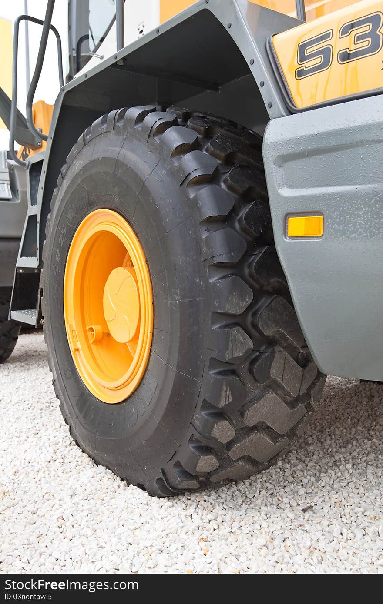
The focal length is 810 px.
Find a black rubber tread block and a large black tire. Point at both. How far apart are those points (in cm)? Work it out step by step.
Black rubber tread block: pixel (273, 413), depth ≈ 299.1 cm
Large black tire: pixel (197, 297), depth ≈ 294.6 cm
Gap across the image ≈ 51.7 cm
Depth gap = 299.1 − 294.6 = 4.5 cm
Distance = √(gap across the image² + depth gap²) = √(51.7² + 4.5²) = 51.9 cm
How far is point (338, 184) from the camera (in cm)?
254.2
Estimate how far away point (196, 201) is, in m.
2.919
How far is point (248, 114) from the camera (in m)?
3.701
